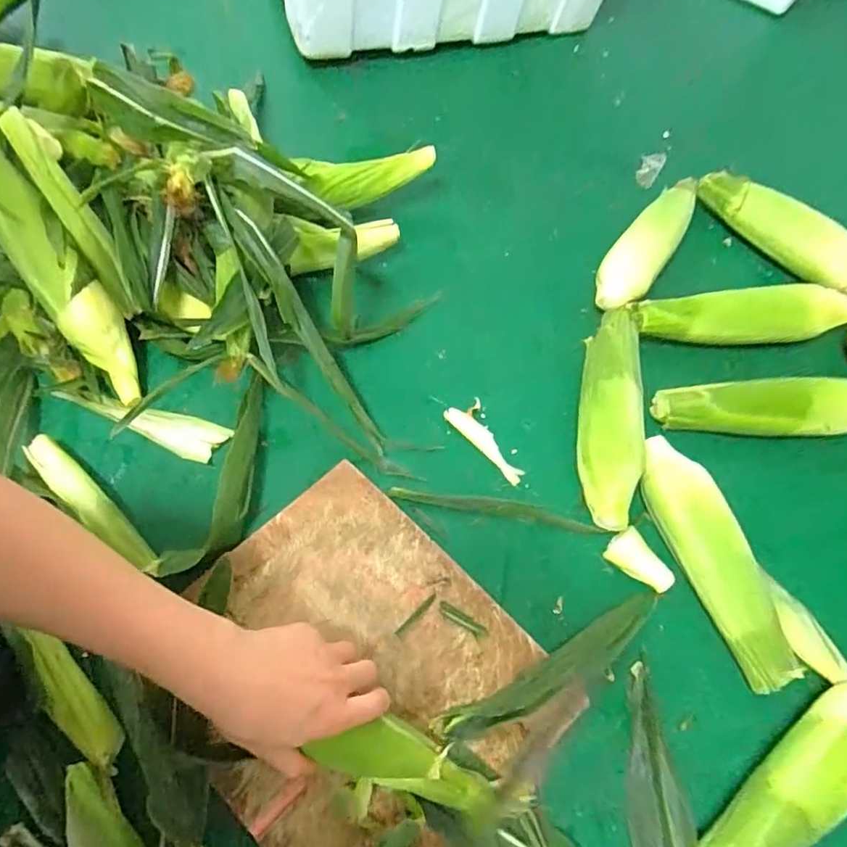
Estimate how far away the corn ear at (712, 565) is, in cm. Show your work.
Edge pixels: (647, 439), (790, 683)
Real size ≈ 25.1 cm
Size in the image = √((790 - 647)² + (683 - 439)²) = 283 px
Focal length ≈ 570 px
Depth = focal length × real size / size in the image = 570 × 25.1 / 283 = 50.6 cm
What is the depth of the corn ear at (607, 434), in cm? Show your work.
Edge pixels: (611, 310), (610, 533)
Real size ≈ 21.7 cm
Size in the image = √((611 - 610)² + (533 - 310)²) = 223 px
Depth = focal length × real size / size in the image = 570 × 21.7 / 223 = 55.5 cm
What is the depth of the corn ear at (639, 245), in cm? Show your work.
Edge pixels: (690, 180), (602, 311)
Real size ≈ 17.9 cm
Size in the image = √((690 - 602)² + (311 - 180)²) = 158 px
Depth = focal length × real size / size in the image = 570 × 17.9 / 158 = 64.6 cm
